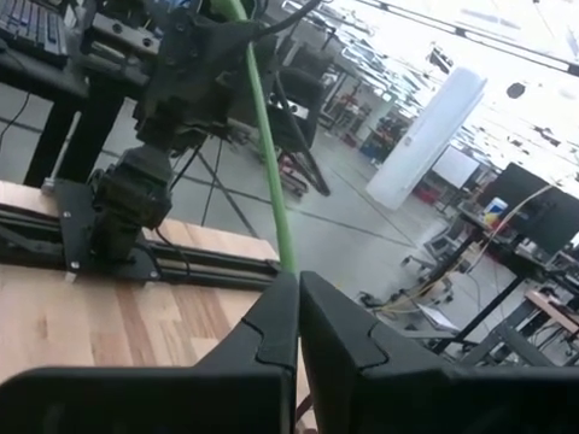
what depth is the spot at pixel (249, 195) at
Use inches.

Its depth is about 142.9 in.

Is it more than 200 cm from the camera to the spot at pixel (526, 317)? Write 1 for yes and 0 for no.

1

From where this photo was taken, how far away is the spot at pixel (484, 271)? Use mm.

About 3949 mm.

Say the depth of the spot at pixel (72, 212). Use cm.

I'd say 53.2 cm.

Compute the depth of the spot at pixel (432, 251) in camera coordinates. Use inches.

I'd say 173.4 in.

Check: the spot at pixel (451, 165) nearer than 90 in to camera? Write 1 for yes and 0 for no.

0

